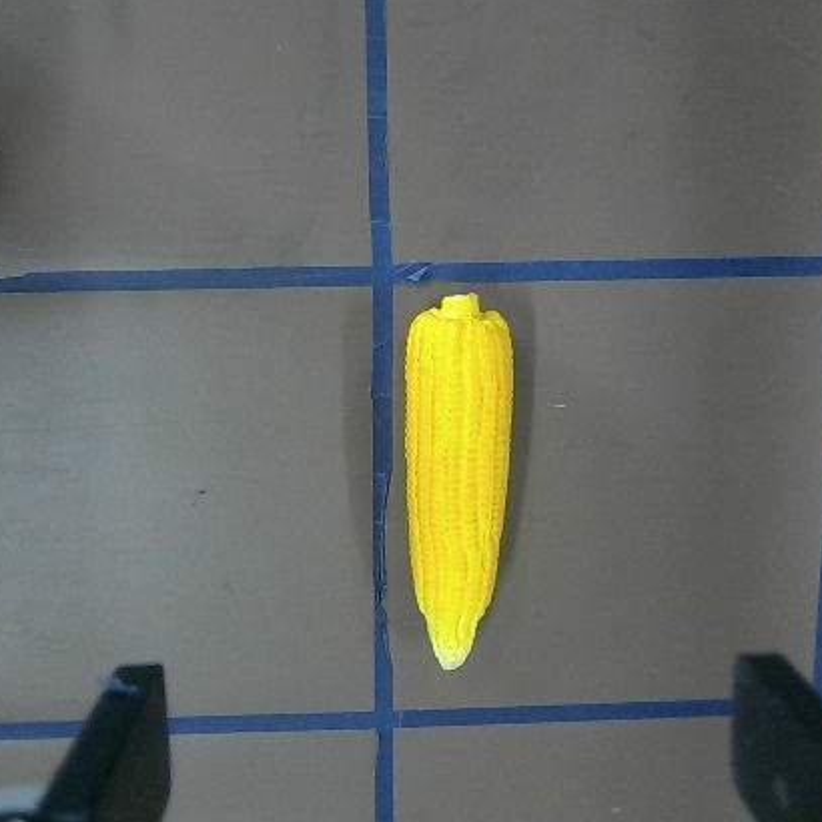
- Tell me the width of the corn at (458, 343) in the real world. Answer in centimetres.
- I'd estimate 4.7cm.
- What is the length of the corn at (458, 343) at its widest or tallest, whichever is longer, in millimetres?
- It's 188mm long.
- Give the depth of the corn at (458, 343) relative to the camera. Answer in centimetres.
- Roughly 42.6cm.
